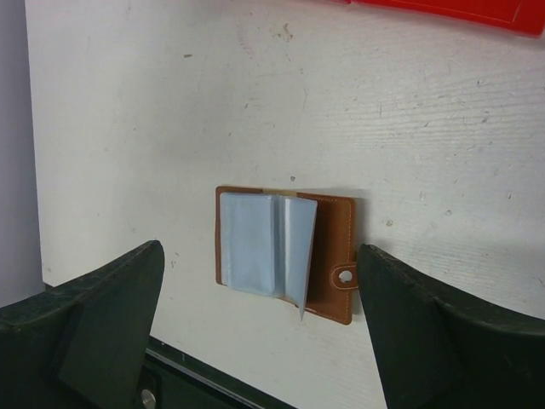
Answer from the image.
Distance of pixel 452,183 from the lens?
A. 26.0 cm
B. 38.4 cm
A
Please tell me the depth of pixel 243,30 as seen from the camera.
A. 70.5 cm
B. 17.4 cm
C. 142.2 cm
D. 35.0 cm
D
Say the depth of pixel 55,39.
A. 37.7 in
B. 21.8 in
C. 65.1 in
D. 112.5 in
B
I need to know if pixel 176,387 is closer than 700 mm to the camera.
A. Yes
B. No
A
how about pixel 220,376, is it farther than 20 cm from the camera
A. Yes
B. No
A
